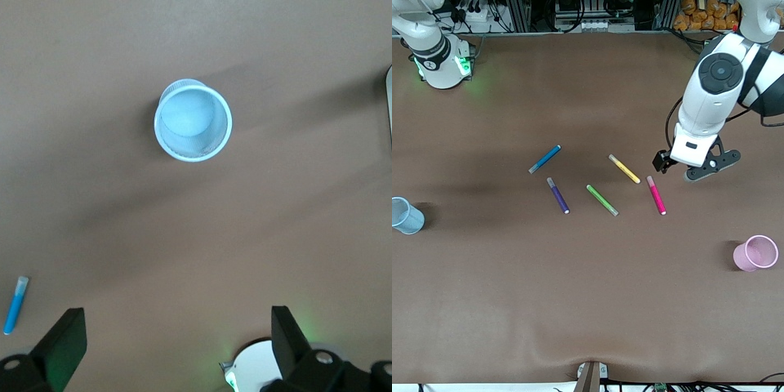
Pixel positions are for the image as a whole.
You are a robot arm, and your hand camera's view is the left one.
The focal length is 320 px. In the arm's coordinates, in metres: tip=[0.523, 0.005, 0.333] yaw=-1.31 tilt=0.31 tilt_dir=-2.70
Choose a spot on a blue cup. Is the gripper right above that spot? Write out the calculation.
Blue cup: pixel (193, 118)
Where the gripper would land: (176, 144)
Offset right in the image ≈ 0.027 m
Offset up in the image ≈ 0.039 m
Image right, in the arm's axes = (cos(yaw), sin(yaw)) = (cos(-1.31), sin(-1.31)) = (0.258, -0.966)
Image up, in the arm's axes = (-sin(yaw), cos(yaw)) = (0.966, 0.258)
Move = offset right × image right + offset up × image up = 0.027 × (0.258, -0.966) + 0.039 × (0.966, 0.258) = (0.045, -0.016) m
New position = tip + move = (0.523, 0.005) + (0.045, -0.016) = (0.568, -0.011) m
Length of the move = √(0.045² + (-0.016)²) = 0.048 m
Lined up (within 0.02 m)? 0.048 ≥ 0.02, so no
